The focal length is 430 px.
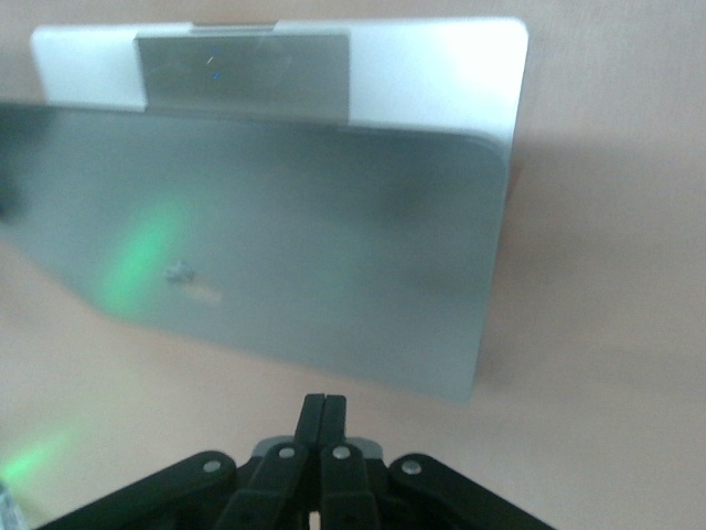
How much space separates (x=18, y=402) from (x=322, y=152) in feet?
1.58

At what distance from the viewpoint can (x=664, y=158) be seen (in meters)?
0.19

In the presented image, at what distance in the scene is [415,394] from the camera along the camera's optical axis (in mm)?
286

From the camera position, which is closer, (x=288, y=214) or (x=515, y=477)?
(x=288, y=214)

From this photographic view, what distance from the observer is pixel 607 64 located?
0.19 metres

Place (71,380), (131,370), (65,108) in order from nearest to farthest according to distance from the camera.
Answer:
(65,108)
(131,370)
(71,380)

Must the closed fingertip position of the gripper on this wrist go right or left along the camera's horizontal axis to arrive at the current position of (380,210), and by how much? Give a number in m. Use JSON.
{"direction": "right", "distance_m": 0.024}

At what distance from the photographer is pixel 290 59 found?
22.4cm

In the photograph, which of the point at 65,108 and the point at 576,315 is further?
the point at 65,108

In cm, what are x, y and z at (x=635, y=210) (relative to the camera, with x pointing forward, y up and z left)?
(20.5, 2.7, -13.6)

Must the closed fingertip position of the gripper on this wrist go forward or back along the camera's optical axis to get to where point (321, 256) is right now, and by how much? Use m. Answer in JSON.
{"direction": "forward", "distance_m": 0.099}

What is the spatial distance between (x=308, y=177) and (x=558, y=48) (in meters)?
0.14

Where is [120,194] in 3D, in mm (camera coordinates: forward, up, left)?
(300, 51, 166)

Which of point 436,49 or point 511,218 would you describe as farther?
point 511,218

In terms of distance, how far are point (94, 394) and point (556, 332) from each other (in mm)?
422

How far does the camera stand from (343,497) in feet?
0.30

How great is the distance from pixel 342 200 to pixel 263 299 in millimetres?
95

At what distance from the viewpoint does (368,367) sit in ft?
0.93

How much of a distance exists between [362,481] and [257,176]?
196 millimetres

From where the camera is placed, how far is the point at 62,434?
471 mm

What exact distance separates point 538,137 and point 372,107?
84mm

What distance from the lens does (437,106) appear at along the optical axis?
0.21m

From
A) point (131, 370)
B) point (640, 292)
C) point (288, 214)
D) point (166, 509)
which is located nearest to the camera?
point (166, 509)

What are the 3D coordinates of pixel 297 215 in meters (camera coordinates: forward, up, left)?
(0.258, 0.031, 0.035)

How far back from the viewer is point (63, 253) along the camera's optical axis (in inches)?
13.61

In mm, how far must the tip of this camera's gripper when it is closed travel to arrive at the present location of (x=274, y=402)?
188

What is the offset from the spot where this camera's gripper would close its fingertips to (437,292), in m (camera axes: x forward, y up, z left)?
(0.082, 0.045, -0.058)
